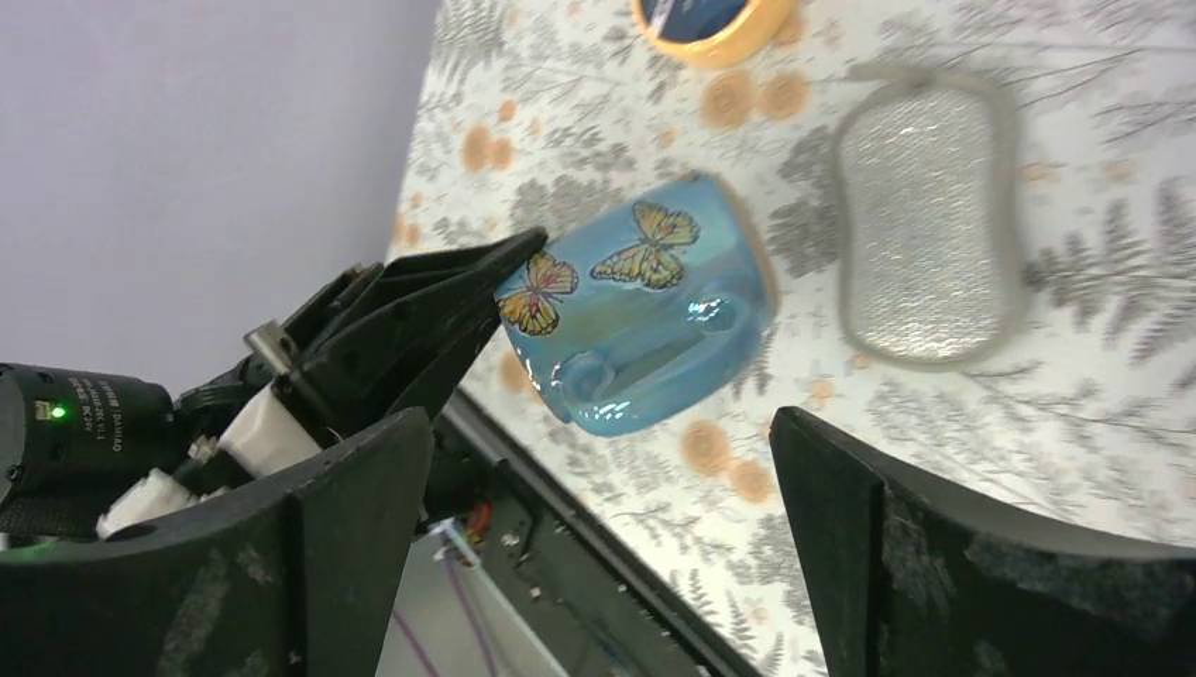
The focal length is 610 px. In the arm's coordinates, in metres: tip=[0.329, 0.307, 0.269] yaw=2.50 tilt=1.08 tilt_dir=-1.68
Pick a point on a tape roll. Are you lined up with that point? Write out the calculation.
Tape roll: at (708, 48)
Spot straight below the gripper: (919, 374)
Gap right in the picture ≈ -0.111 m
Gap up in the picture ≈ 0.198 m
Picture right, in the arm's axes = (cos(yaw), sin(yaw)) = (cos(2.50), sin(2.50)) = (-0.801, 0.598)
Picture up, in the arm's axes = (-sin(yaw), cos(yaw)) = (-0.598, -0.801)
Move = gap right × picture right + gap up × picture up = -0.111 × (-0.801, 0.598) + 0.198 × (-0.598, -0.801) = (-0.029, -0.225) m
Target = tip + move = (0.329, 0.307) + (-0.029, -0.225) = (0.300, 0.082) m
Length of the move = √((-0.029)² + (-0.225)²) = 0.227 m
Lined up (within 0.02 m)? 0.227 ≥ 0.02, so no
